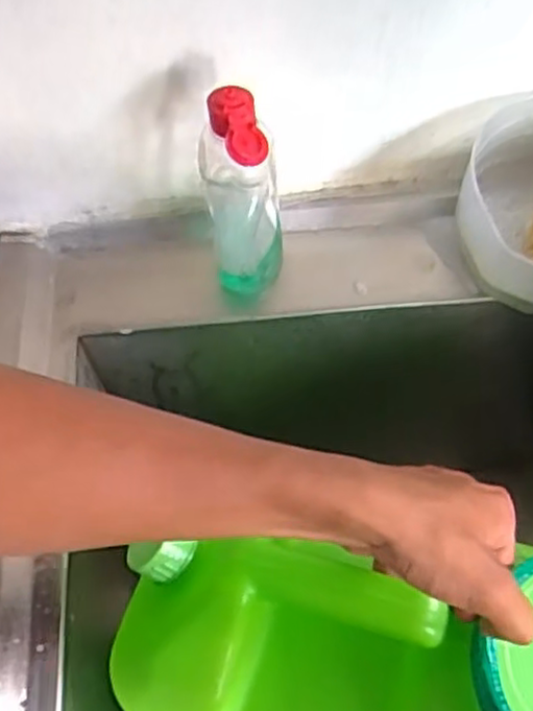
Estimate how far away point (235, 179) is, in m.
0.456
